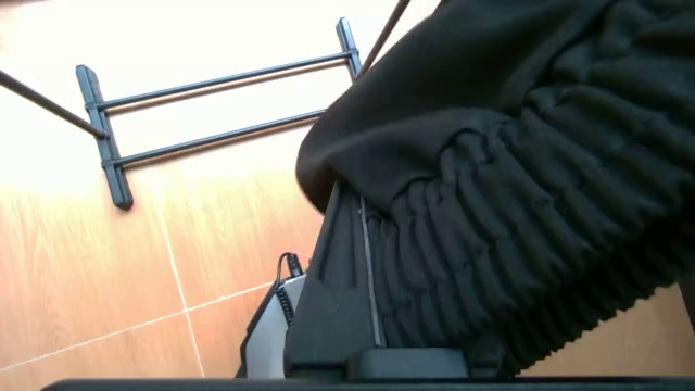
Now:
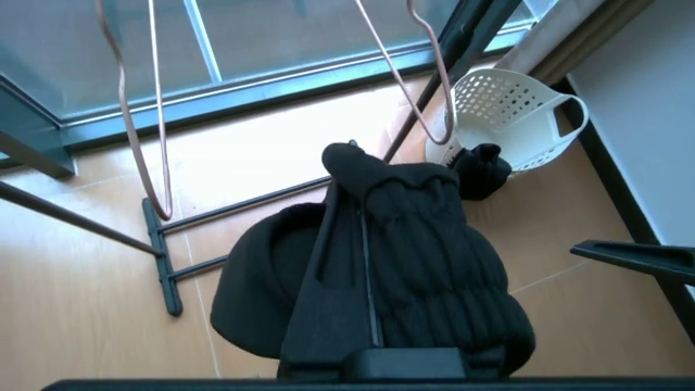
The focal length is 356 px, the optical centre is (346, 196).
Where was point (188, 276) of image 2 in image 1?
[139, 164]
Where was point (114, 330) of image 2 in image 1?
[48, 220]
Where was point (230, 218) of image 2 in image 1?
[192, 100]
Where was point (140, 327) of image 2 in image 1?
[81, 219]
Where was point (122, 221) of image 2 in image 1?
[51, 90]
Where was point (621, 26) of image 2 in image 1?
out of view
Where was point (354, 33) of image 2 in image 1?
out of view
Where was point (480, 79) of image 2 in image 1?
out of view
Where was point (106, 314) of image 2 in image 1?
[37, 201]
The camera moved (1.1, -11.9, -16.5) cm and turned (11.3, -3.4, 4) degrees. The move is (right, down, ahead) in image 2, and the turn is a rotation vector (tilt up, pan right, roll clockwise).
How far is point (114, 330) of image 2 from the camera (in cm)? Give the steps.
Match in image 1: (48, 220)
Lens distortion: small
Without the rotation = (48, 220) rotated by (-11.3, 3.4, -4) degrees = (77, 310)
Shift in x = 77 - 114 = -37 px
Pixels from centre = 77 - 346 = -269 px
Depth = (focal length * move right - pixels from centre * move ahead) / shift = (356 * 1.1 - (-269) * (-16.5)) / (-37) = (391.6 - 4438.5) / (-37) = -4046.9 / (-37) = 109.4 cm
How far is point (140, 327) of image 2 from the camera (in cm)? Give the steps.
Match in image 1: (81, 219)
Lens distortion: small
Without the rotation = (81, 219) rotated by (-11.3, 3.4, -4) degrees = (108, 307)
Shift in x = 108 - 140 = -32 px
Pixels from centre = 108 - 346 = -238 px
Depth = (focal length * move right - pixels from centre * move ahead) / shift = (356 * 1.1 - (-238) * (-16.5)) / (-32) = (391.6 - 3927) / (-32) = -3535.4 / (-32) = 110.5 cm
